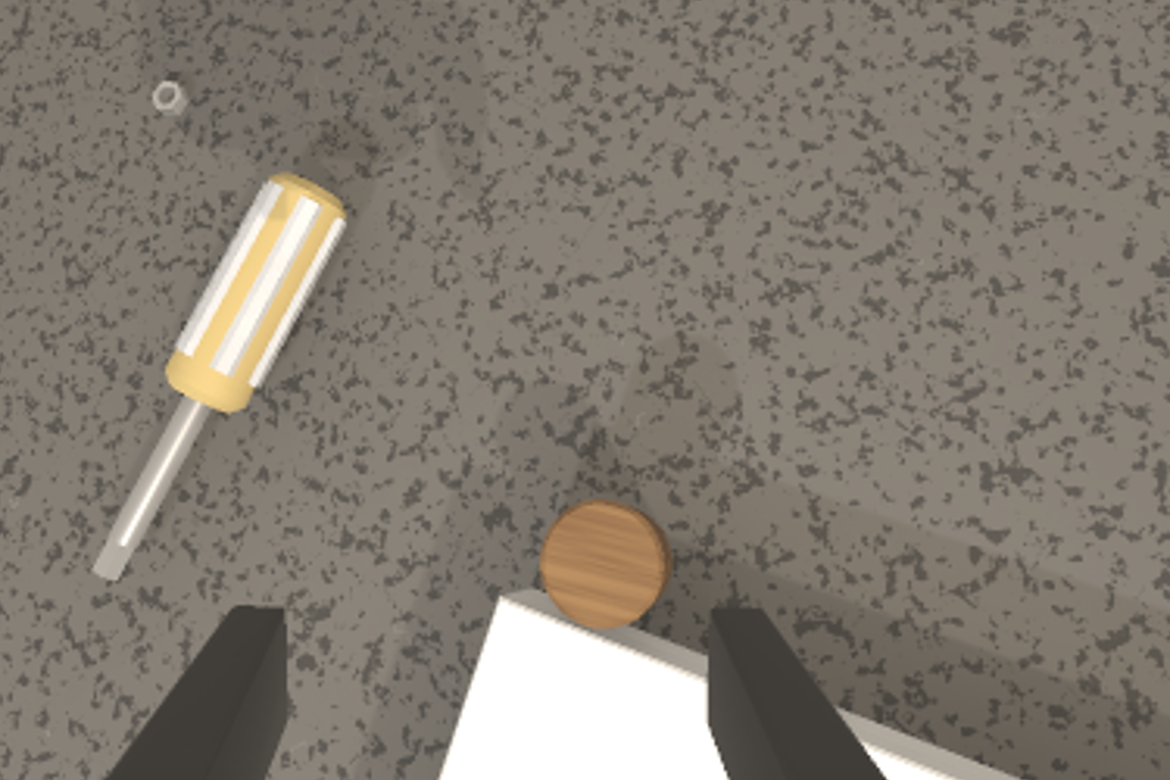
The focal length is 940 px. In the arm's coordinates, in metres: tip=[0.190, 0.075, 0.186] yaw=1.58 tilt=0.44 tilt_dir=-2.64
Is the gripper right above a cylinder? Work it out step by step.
Cylinder: pixel (603, 563)
Where the gripper would land: (602, 605)
Offset right in the picture ≈ 0.000 m
Offset up in the picture ≈ 0.009 m
Picture right, in the arm's axes = (cos(yaw), sin(yaw)) = (cos(1.58), sin(1.58)) = (-0.009, 1.000)
Picture up, in the arm's axes = (-sin(yaw), cos(yaw)) = (-1.000, -0.009)
Move = offset right × picture right + offset up × picture up = 0.000 × (-0.009, 1.000) + 0.009 × (-1.000, -0.009) = (-0.009, 0.000) m
Target = tip + move = (0.190, 0.075) + (-0.009, 0.000) = (0.181, 0.075) m
Distance to move = √((-0.009)² + 0.000²) = 0.009 m
Lined up (within 0.02 m)? 0.009 < 0.02, so yes
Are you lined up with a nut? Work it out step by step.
Nut: pixel (166, 92)
Where the gripper would land: (602, 605)
Offset right in the picture ≈ -0.146 m
Offset up in the picture ≈ 0.155 m
Picture right, in the arm's axes = (cos(yaw), sin(yaw)) = (cos(1.58), sin(1.58)) = (-0.009, 1.000)
Picture up, in the arm's axes = (-sin(yaw), cos(yaw)) = (-1.000, -0.009)
Move = offset right × picture right + offset up × picture up = -0.146 × (-0.009, 1.000) + 0.155 × (-1.000, -0.009) = (-0.154, -0.147) m
Target = tip + move = (0.190, 0.075) + (-0.154, -0.147) = (0.036, -0.072) m
Distance to move = √((-0.154)² + (-0.147)²) = 0.213 m
Lined up (within 0.02 m)? 0.213 ≥ 0.02, so no
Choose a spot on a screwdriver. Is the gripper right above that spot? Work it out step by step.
Screwdriver: pixel (235, 335)
Where the gripper would land: (602, 605)
Offset right in the picture ≈ -0.101 m
Offset up in the picture ≈ 0.067 m
Picture right, in the arm's axes = (cos(yaw), sin(yaw)) = (cos(1.58), sin(1.58)) = (-0.009, 1.000)
Picture up, in the arm's axes = (-sin(yaw), cos(yaw)) = (-1.000, -0.009)
Move = offset right × picture right + offset up × picture up = -0.101 × (-0.009, 1.000) + 0.067 × (-1.000, -0.009) = (-0.066, -0.102) m
Target = tip + move = (0.190, 0.075) + (-0.066, -0.102) = (0.124, -0.027) m
Distance to move = √((-0.066)² + (-0.102)²) = 0.121 m
Lined up (within 0.02 m)? 0.121 ≥ 0.02, so no
